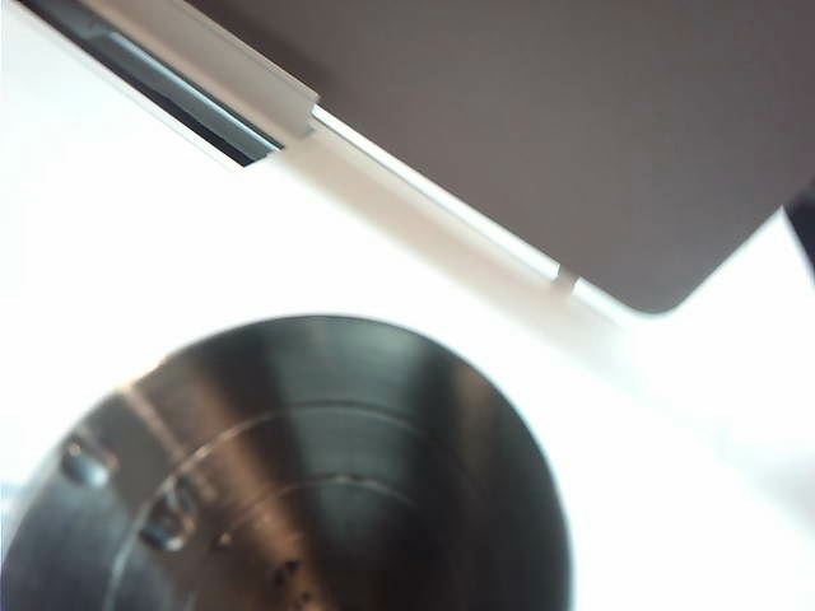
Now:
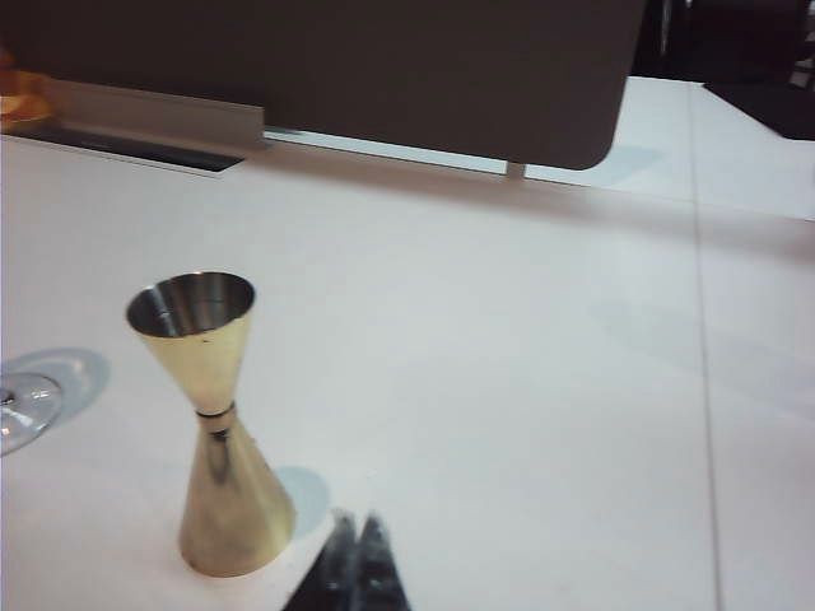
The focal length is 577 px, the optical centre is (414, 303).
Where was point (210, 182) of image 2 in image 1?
[231, 183]
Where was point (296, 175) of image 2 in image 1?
[330, 199]
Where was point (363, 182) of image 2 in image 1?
[402, 240]
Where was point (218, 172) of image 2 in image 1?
[241, 166]
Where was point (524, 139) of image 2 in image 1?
[589, 262]
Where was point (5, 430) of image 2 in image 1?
out of view
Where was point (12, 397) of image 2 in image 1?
out of view
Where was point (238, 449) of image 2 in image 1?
out of view
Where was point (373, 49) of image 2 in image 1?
[471, 95]
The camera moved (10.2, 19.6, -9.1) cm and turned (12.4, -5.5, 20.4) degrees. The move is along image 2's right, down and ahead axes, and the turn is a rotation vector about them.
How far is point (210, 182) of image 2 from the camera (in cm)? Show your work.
Same point in image 1: (231, 183)
Lens distortion: small
Corrected for the turn = (231, 183) rotated by (-12.4, 5.5, -20.4) degrees = (283, 367)
Parallax in y = 367 − 182 = 185 px
Pixels from centre = 367 − 303 = 64 px
Depth = (focal length × move down − pixels from centre × move ahead) / parallax = (577 × 19.6 − 64 × (-9.1)) / 185 = (11309.2 − (-582.4)) / 185 = 11891.6 / 185 = 64.3 cm
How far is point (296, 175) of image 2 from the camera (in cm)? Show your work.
Same point in image 1: (330, 199)
Lens distortion: small
Corrected for the turn = (330, 199) rotated by (-12.4, 5.5, -20.4) degrees = (377, 348)
Parallax in y = 348 − 175 = 173 px
Pixels from centre = 348 − 303 = 45 px
Depth = (focal length × move down − pixels from centre × move ahead) / parallax = (577 × 19.6 − 45 × (-9.1)) / 173 = (11309.2 − (-409.5)) / 173 = 11718.7 / 173 = 67.7 cm
